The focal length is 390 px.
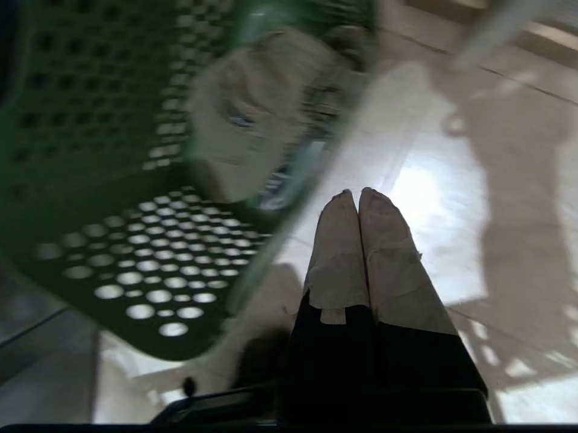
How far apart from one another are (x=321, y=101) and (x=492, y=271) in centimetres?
36.2

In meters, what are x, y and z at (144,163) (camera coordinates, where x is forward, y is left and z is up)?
(0.545, 0.193, 0.073)

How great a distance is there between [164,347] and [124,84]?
284 millimetres

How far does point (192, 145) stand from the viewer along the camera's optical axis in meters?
0.612

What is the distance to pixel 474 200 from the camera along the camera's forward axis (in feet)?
1.746

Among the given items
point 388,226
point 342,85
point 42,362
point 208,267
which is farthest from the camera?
point 42,362

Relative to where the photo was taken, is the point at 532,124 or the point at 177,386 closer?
the point at 532,124

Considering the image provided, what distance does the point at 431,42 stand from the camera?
1.627ft

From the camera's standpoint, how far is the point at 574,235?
0.501 m

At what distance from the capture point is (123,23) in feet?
1.315

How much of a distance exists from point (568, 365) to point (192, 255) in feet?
1.879

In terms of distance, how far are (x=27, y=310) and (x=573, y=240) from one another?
780 mm

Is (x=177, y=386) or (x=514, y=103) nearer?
(x=514, y=103)

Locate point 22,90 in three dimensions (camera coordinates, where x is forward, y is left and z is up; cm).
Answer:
(35.9, 23.0, 11.0)

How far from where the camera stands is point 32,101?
37.2 centimetres

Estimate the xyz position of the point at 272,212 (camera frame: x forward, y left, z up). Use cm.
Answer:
(62.5, 2.4, 0.7)

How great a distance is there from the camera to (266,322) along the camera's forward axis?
697mm

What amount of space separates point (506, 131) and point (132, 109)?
47.3 centimetres

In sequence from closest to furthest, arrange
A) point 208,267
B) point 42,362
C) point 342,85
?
point 342,85
point 208,267
point 42,362

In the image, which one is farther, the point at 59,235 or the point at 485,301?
the point at 485,301

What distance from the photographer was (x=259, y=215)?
634mm

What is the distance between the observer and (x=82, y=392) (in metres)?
0.778

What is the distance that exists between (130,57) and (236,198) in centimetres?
23.1
